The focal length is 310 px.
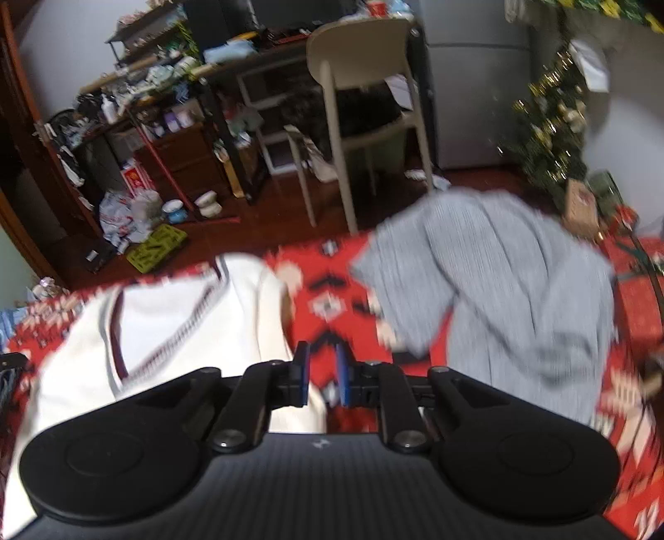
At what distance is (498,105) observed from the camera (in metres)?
1.043

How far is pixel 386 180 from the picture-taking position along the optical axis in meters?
1.375

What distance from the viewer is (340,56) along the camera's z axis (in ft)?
2.030

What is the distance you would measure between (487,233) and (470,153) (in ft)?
4.135

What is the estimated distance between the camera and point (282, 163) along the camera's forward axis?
171.5cm

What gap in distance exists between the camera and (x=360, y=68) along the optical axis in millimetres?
664

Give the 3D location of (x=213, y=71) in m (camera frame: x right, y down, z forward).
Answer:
(-0.456, -0.862, 1.054)

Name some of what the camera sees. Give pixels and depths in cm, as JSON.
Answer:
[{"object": "blanket", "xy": [332, 291], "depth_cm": 29.1}, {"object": "crumpled grey ribbed garment", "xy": [519, 291], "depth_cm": 20.1}]

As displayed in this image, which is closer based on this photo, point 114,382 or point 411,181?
point 114,382

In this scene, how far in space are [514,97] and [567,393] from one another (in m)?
1.404

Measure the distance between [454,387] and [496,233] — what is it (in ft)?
0.617

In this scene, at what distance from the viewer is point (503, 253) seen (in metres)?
0.214

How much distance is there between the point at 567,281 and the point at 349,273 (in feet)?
0.670

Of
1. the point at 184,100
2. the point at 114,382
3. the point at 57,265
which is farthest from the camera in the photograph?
the point at 57,265

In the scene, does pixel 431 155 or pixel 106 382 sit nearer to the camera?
pixel 106 382

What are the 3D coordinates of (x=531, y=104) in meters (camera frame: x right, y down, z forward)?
(0.830, -0.664, 0.858)

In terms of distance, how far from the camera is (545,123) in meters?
0.827

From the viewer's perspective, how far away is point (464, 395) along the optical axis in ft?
0.245
